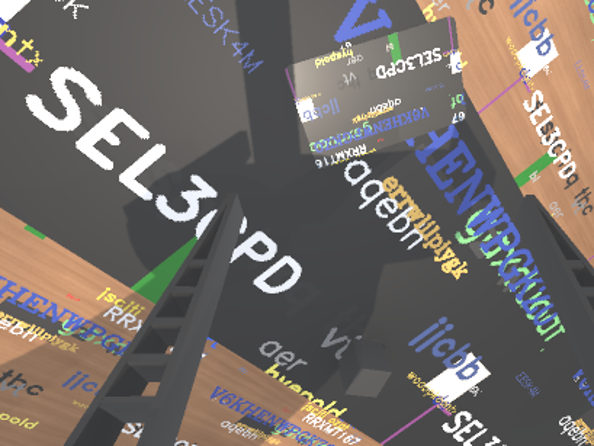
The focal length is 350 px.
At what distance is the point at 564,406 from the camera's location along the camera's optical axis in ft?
1.080

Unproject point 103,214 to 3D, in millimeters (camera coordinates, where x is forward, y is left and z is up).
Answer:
(189, 90, 6)

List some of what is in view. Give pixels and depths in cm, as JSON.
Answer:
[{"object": "card", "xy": [379, 92], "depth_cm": 16.4}, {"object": "cube", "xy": [363, 368], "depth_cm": 23.0}]

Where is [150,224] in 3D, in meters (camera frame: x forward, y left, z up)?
(0.194, 0.071, 0.001)

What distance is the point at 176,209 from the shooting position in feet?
0.626

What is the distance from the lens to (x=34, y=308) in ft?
0.704

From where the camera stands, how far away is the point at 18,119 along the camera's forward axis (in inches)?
6.47

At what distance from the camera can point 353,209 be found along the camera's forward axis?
0.651 feet

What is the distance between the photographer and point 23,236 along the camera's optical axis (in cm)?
19.3

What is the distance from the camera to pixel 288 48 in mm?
153

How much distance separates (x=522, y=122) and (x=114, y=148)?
0.211 metres

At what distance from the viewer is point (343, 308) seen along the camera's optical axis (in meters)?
0.236

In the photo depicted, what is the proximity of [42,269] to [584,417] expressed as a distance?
48.0cm
